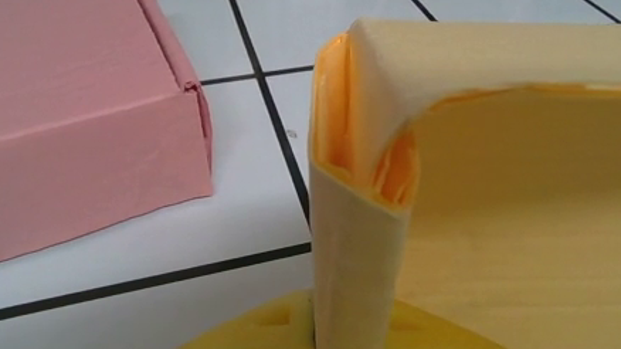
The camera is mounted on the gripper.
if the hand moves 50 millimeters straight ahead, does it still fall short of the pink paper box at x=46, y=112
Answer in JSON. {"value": true}
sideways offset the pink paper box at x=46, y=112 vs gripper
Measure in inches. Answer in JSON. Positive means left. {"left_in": 3}
